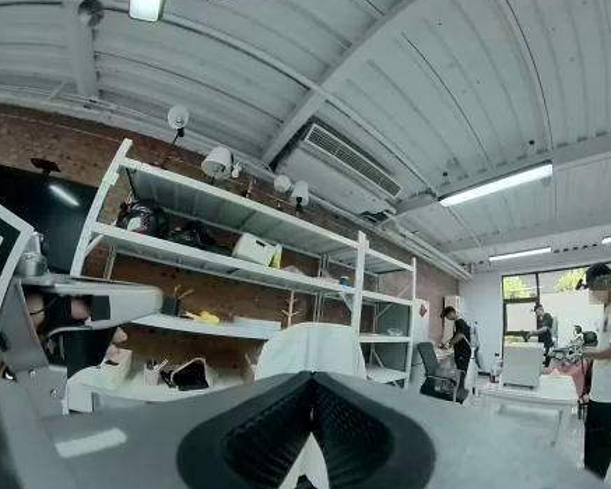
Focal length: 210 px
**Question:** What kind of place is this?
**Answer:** It is an indoor workshop or lab with a brick wall, metal shelving and people at work.

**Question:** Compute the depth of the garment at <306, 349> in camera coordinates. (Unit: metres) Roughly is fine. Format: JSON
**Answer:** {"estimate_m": 0.7}

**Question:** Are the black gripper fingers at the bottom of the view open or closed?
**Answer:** Closed, tips touching

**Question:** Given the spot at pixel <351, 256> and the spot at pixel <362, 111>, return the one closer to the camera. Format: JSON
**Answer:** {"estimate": "spot at pixel <362, 111>"}

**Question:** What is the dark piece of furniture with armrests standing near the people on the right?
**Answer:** Chair

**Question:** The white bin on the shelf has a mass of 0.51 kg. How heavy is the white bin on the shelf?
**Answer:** The white bin has a mass of 0.51 kg.

